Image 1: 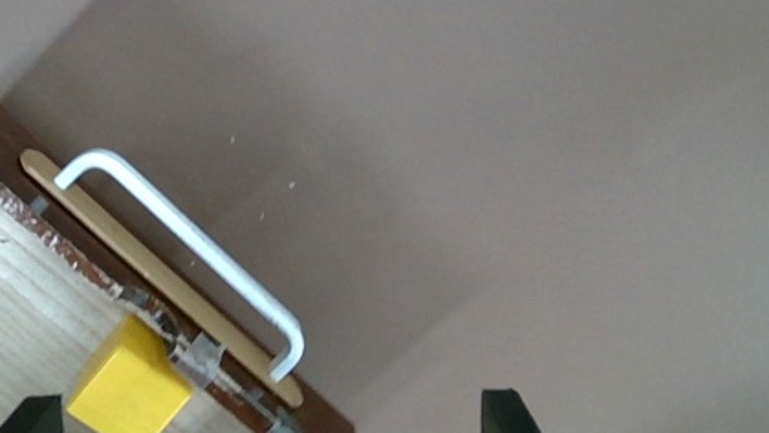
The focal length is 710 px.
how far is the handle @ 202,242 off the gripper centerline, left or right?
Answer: 5.1 cm left
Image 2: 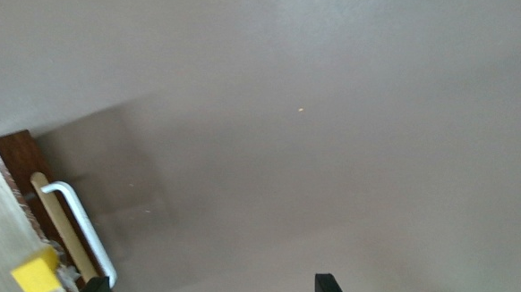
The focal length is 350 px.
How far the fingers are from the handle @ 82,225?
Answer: 36.0 cm
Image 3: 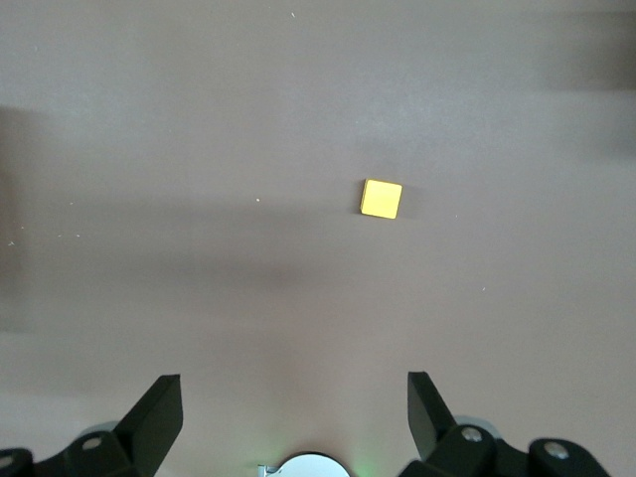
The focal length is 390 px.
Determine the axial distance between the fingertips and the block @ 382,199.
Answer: 39.4 cm
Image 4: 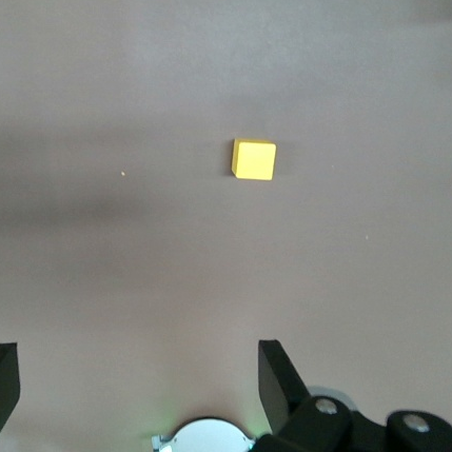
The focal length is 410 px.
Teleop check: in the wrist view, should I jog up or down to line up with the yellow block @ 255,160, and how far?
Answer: 6.8 cm up
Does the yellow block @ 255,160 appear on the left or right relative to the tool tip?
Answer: right
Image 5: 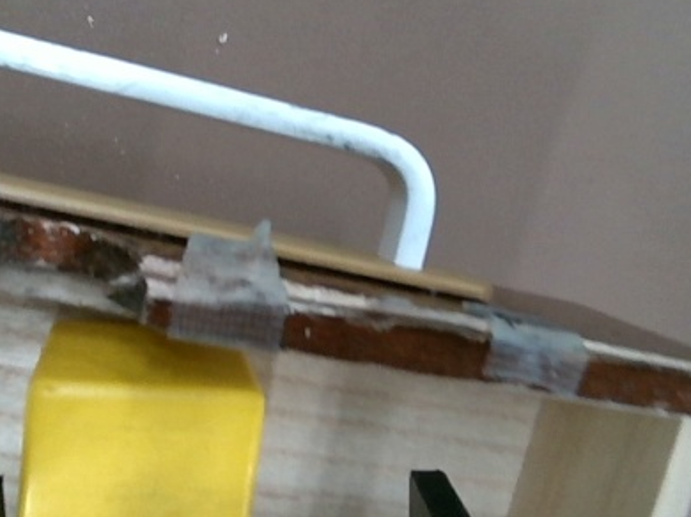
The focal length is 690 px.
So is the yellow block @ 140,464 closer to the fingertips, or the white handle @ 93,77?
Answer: the yellow block
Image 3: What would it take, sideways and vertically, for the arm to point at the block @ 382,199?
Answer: 10.2 cm right, then 7.3 cm up
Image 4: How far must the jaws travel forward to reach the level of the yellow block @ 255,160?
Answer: 39.7 cm
